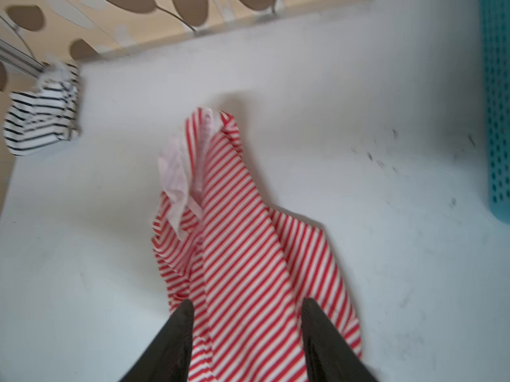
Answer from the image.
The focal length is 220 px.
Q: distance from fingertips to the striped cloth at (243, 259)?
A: 16.9 cm.
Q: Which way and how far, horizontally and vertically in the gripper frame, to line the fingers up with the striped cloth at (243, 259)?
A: Left: 0.2 cm / down: 10.2 cm.
